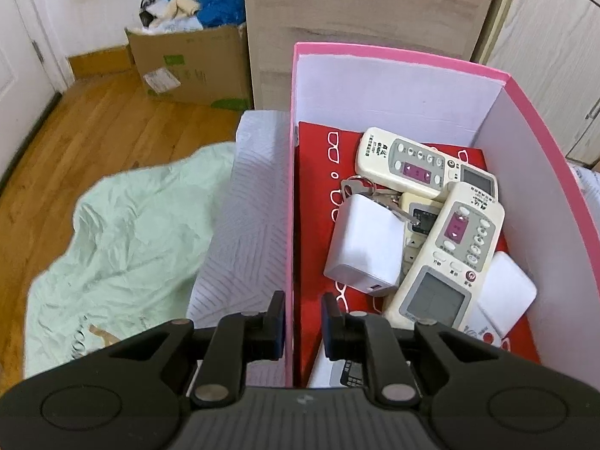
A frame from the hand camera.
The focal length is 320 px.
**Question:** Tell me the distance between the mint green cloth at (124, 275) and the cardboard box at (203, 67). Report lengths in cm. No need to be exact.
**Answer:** Close to 53cm.

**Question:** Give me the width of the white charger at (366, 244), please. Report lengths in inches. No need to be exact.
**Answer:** Around 2in across.

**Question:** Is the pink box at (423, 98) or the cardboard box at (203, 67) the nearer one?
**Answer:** The pink box, by the look of it.

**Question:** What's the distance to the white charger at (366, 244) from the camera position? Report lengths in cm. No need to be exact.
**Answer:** I'd say 21cm.

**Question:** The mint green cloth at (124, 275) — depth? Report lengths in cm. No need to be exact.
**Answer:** Looks like 56cm.

